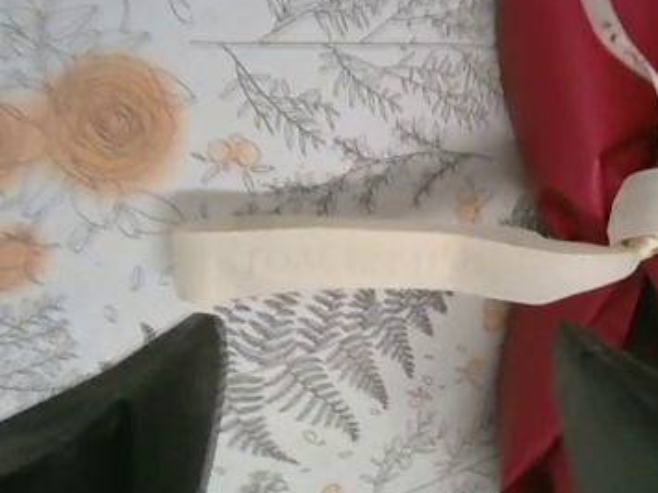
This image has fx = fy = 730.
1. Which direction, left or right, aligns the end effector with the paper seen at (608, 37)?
The lateral correction needed for the paper seen at (608, 37) is to the right.
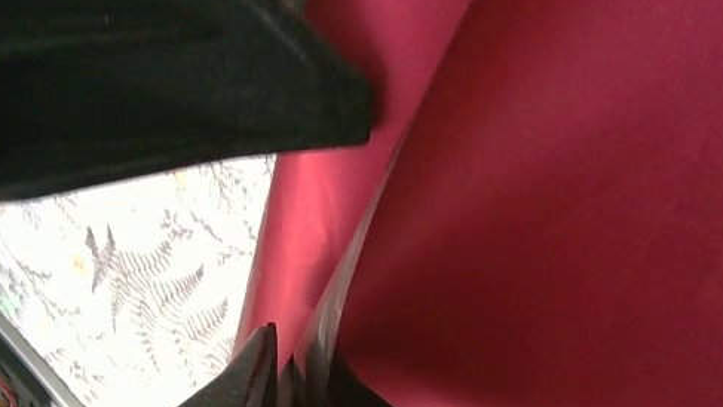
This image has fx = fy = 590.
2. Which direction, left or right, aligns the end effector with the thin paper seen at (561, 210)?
The lateral correction needed for the thin paper seen at (561, 210) is to the right.
